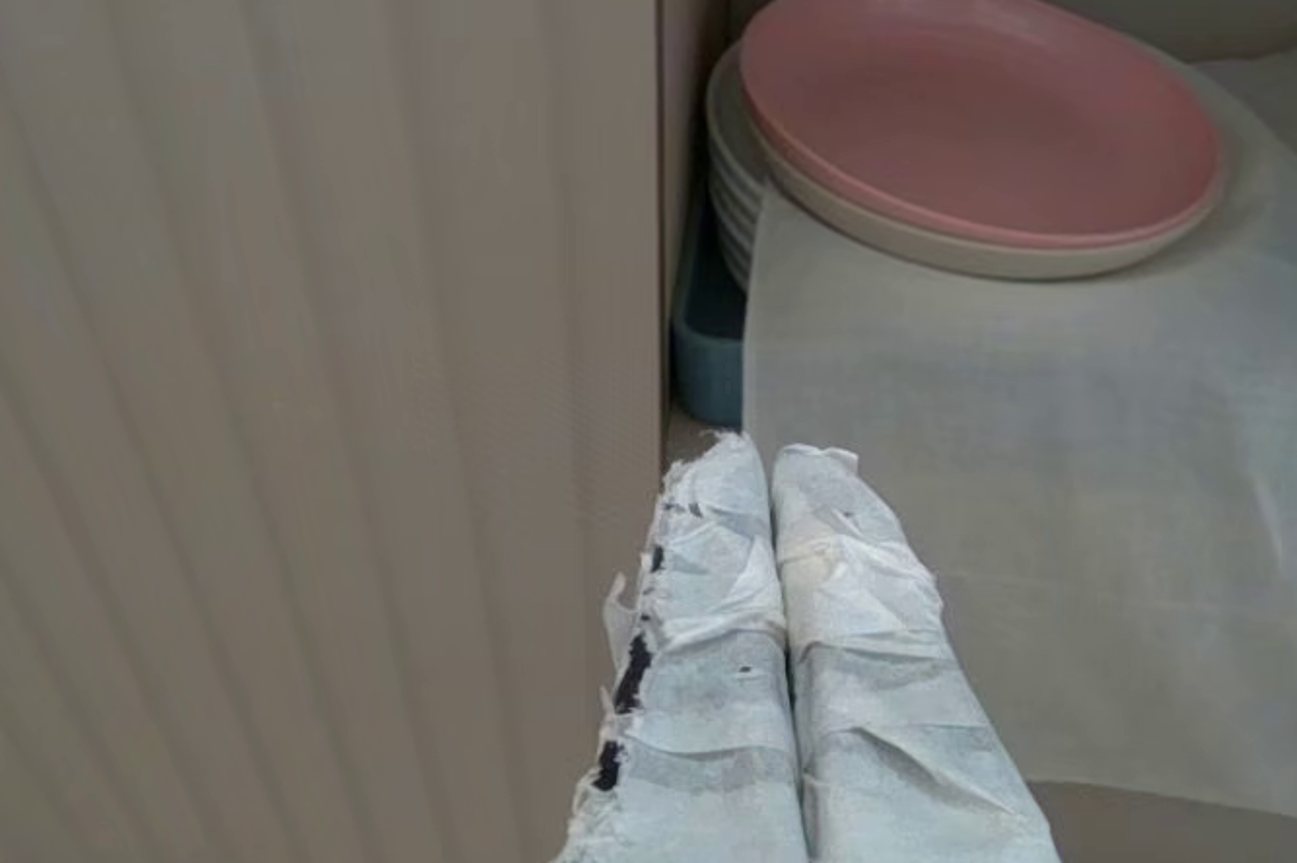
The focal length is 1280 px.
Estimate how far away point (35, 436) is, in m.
0.496
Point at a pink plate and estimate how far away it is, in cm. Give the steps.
Location: (975, 109)
Opposite edges: (742, 59), (1218, 168)
Apparent span = sqrt((1218 - 742)^2 + (168 - 59)^2) = 488 px
True span ≈ 19.4 cm
Distance = focal length * true span / apparent span = 1280 * 19.4 / 488 = 50.9 cm
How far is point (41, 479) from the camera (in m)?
0.514
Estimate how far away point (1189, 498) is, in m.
0.480
